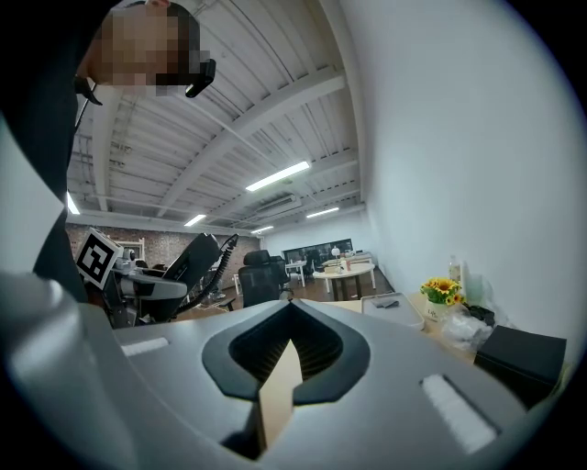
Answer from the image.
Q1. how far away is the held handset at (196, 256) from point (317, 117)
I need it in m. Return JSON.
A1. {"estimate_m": 2.40}

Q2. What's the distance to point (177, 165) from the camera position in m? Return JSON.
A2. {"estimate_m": 2.04}

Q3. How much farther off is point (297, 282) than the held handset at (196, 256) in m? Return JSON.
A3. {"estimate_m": 4.63}

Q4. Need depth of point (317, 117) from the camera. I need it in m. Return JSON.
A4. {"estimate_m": 1.72}

